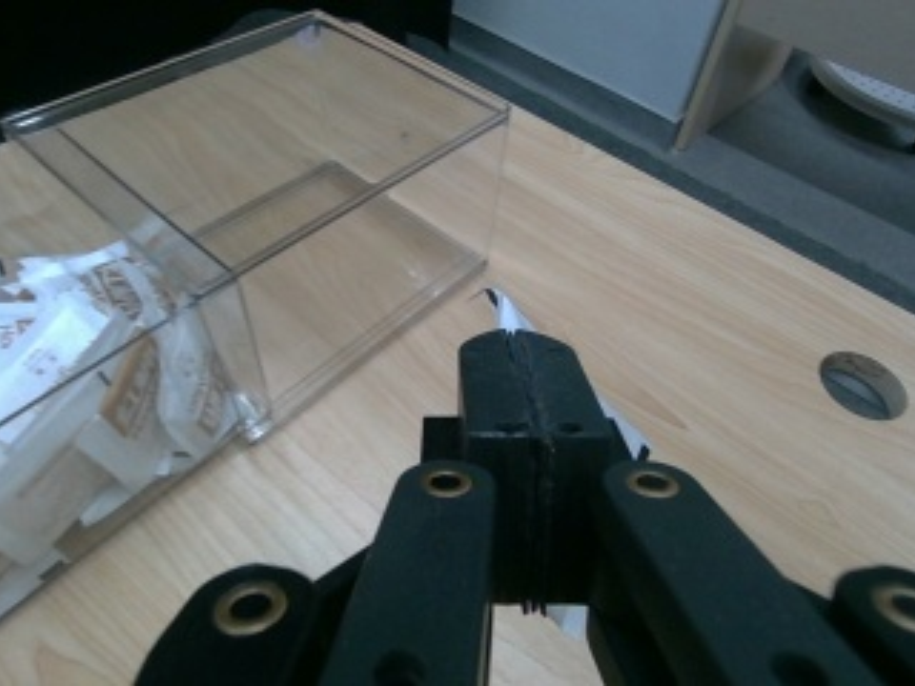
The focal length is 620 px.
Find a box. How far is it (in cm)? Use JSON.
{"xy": [227, 212], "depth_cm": 42.0}
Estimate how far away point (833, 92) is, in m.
1.716
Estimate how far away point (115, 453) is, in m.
0.252
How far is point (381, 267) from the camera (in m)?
0.310
